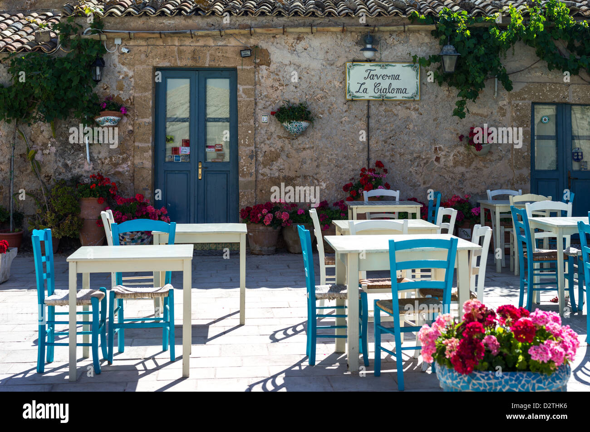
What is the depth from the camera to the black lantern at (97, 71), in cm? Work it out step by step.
Edge pixels: (100, 57), (95, 82)
Real size parallel to the image plane ≈ 35.2 cm
Size in the image = √((100 - 95)² + (82 - 57)²) = 25 px
Focal length ≈ 600 px
Depth = focal length × real size / size in the image = 600 × 35.2 / 25 = 844.8 cm
